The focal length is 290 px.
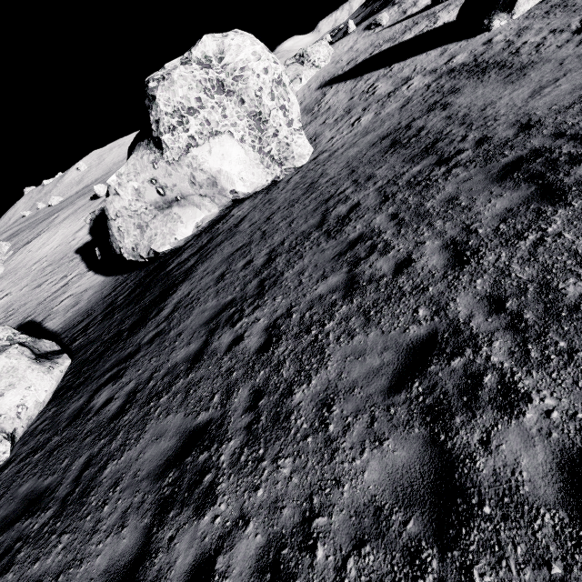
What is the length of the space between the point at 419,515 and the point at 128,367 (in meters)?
8.50

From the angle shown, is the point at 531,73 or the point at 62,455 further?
the point at 531,73

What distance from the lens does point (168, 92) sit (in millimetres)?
13414

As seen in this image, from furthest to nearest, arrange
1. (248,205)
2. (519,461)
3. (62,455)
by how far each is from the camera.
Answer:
1. (248,205)
2. (62,455)
3. (519,461)

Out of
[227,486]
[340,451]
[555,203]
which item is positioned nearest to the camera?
[340,451]

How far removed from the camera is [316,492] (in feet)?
11.4

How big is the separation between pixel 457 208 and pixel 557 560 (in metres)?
6.16

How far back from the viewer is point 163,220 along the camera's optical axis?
16.6m

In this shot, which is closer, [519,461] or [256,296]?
[519,461]

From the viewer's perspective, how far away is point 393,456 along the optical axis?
338cm

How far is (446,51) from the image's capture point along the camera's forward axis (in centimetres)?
1967

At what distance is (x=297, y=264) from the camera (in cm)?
841

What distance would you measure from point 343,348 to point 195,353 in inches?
162

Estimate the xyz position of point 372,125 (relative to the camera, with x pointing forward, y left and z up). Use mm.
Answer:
(16250, -4545, 9268)

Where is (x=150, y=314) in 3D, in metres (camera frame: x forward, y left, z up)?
(11.61, 5.61, -0.93)

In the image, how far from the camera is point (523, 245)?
4898 mm

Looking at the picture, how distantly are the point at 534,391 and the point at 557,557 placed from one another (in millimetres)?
1481

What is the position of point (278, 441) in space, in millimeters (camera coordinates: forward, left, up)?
(4262, 180, -2204)

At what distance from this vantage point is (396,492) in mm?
3102

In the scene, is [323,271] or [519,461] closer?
[519,461]

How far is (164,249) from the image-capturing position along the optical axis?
16.3 m

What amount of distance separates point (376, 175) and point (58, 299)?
3011cm

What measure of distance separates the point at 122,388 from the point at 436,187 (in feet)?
33.2
